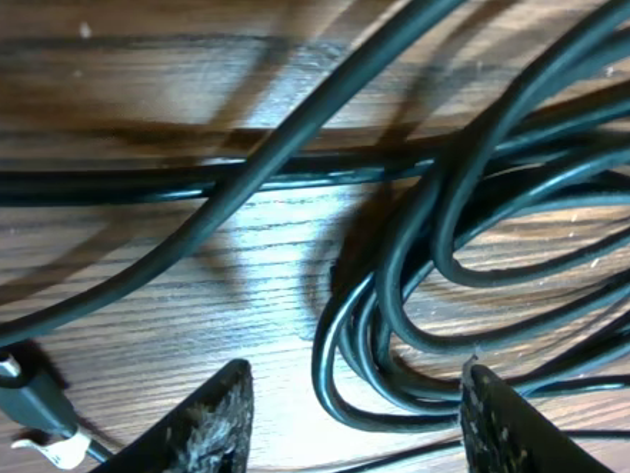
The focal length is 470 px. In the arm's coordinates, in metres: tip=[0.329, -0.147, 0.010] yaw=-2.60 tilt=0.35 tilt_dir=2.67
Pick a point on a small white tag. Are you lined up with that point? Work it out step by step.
Small white tag: at (65, 453)
Going straight down, the gripper lands at: (351, 352)
Gap right in the image ≈ -0.074 m
Gap up in the image ≈ -0.036 m
Image right, in the arm's axes = (cos(yaw), sin(yaw)) = (cos(-2.60), sin(-2.60)) = (-0.857, -0.516)
Image up, in the arm's axes = (-sin(yaw), cos(yaw)) = (0.516, -0.857)
Move = gap right * image right + gap up * image up = -0.074 * (-0.857, -0.516) + (-0.036) * (0.516, -0.857) = (0.045, 0.069) m
Goal = tip + move = (0.329, -0.147) + (0.045, 0.069) = (0.374, -0.078) m
Length of the move = sqrt(0.045^2 + 0.069^2) = 0.082 m
Lined up (within 0.02 m)? 0.082 >= 0.02, so no
